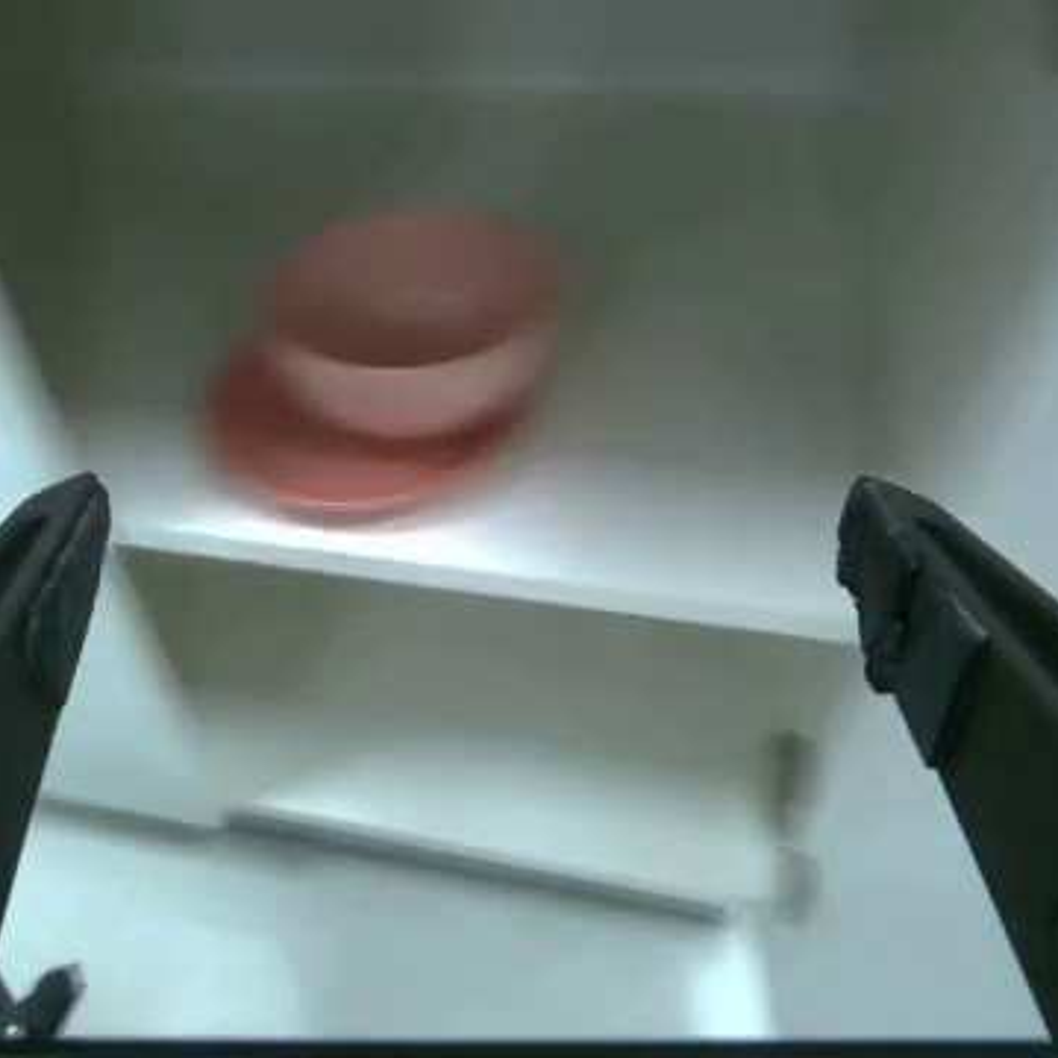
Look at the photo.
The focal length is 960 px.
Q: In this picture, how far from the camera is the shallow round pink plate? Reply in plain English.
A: The photo places the shallow round pink plate at a depth of 44.4 centimetres.
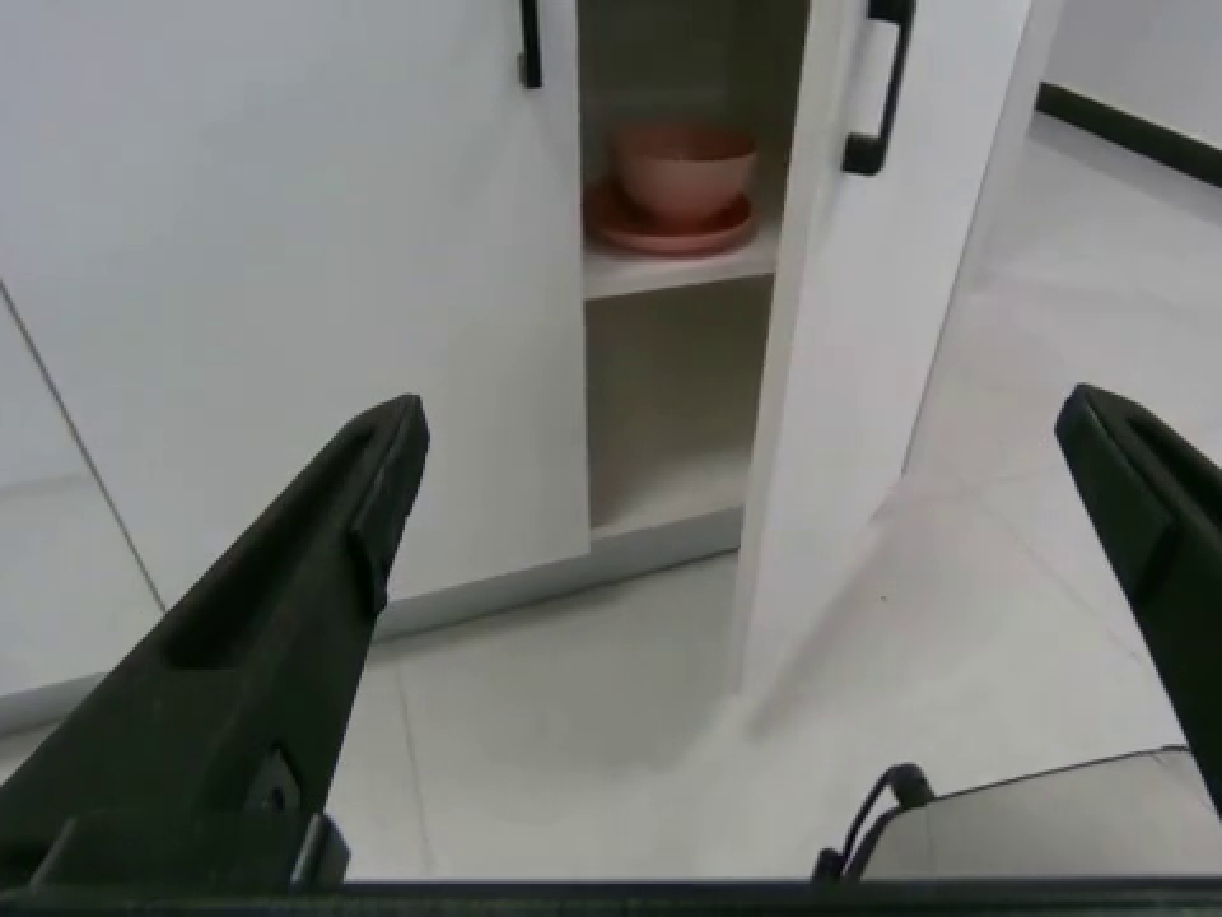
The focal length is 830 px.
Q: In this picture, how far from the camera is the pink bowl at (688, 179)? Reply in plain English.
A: The photo places the pink bowl at (688, 179) at a depth of 74.6 centimetres.
